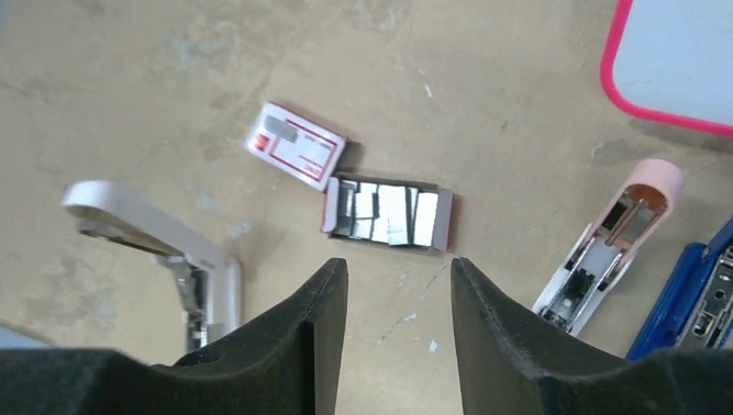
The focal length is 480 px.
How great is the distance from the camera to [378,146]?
307 mm

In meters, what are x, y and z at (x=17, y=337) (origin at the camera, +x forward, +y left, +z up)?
(0.407, 0.285, -0.107)

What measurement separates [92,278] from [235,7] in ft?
0.78

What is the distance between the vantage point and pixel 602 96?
259 millimetres

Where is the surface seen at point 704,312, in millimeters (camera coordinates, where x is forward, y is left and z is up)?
(205, -155, -48)

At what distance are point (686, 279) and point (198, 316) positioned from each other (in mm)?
281

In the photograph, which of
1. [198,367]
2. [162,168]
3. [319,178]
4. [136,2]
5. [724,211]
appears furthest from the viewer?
[136,2]

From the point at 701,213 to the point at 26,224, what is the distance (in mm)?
498

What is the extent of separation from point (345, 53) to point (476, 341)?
26.8 centimetres

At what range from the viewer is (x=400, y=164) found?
0.30 m

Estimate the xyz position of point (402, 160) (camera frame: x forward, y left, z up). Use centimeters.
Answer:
(30.0, -2.3, 2.9)

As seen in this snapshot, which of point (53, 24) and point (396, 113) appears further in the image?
point (53, 24)

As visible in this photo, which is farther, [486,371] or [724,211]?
[724,211]

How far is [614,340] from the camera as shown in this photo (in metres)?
0.24

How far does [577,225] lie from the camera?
0.26 metres

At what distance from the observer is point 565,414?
0.155 feet

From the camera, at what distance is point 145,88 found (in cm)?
38.9

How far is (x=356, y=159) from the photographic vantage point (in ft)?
1.02

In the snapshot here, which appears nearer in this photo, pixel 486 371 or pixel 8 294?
pixel 486 371

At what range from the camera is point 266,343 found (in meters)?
0.08

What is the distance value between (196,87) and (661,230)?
32.8cm

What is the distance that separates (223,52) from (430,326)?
249mm

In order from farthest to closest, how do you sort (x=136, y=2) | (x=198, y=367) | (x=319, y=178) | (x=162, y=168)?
(x=136, y=2) → (x=162, y=168) → (x=319, y=178) → (x=198, y=367)
